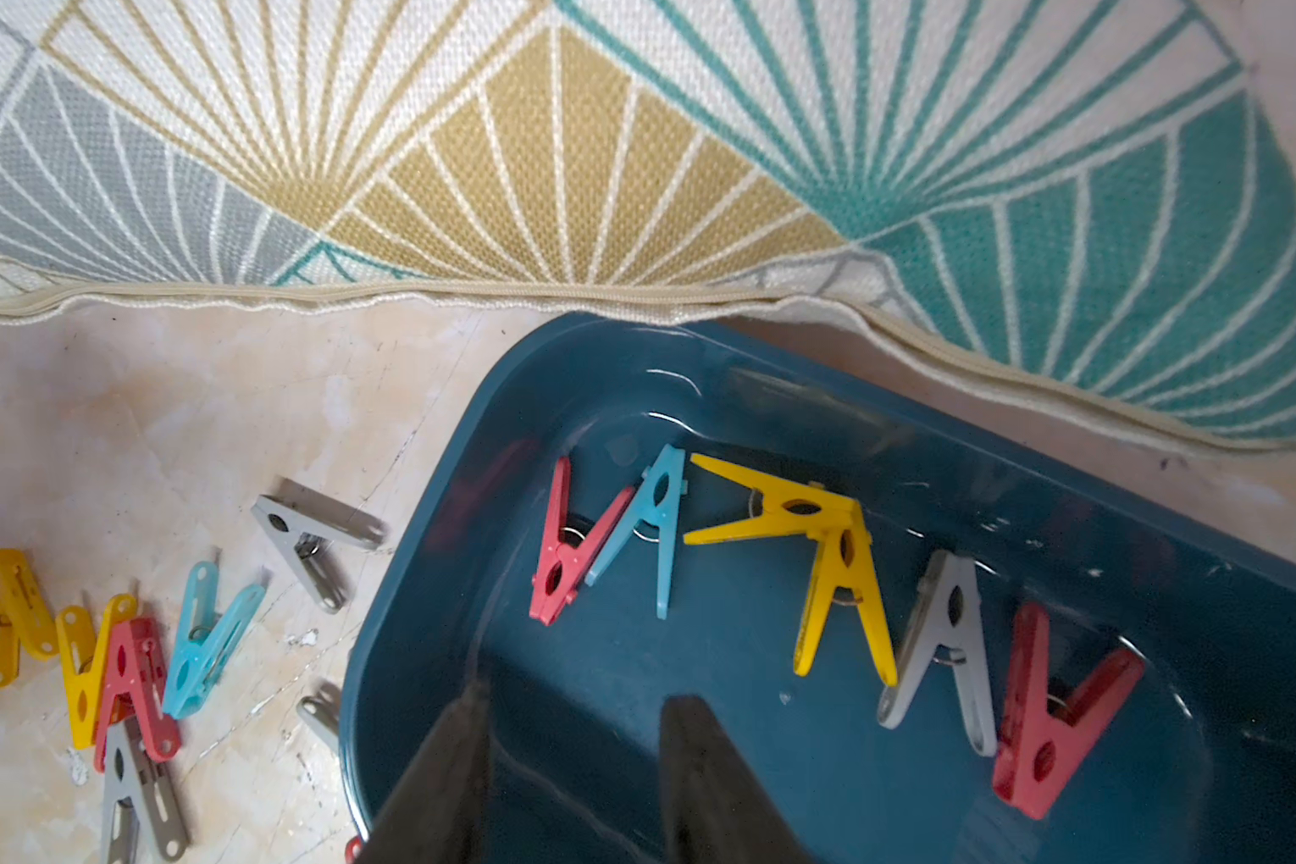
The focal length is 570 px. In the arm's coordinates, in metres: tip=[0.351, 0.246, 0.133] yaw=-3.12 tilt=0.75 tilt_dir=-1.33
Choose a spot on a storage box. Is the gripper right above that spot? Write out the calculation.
Storage box: at (849, 817)
Where the gripper would land: (632, 663)
Gap right in the image: about 0.068 m
Gap up in the image: about -0.042 m
Image right, in the arm's axes = (cos(yaw), sin(yaw)) = (cos(-3.12), sin(-3.12)) = (-1.000, -0.022)
Image up, in the arm's axes = (-sin(yaw), cos(yaw)) = (0.022, -1.000)
Move = gap right * image right + gap up * image up = 0.068 * (-1.000, -0.022) + (-0.042) * (0.022, -1.000) = (-0.069, 0.041) m
Goal = tip + move = (0.351, 0.246) + (-0.069, 0.041) = (0.282, 0.287) m
Distance to move = sqrt((-0.069)^2 + 0.041^2) = 0.080 m
Lined up (within 0.02 m)? 0.080 >= 0.02, so no
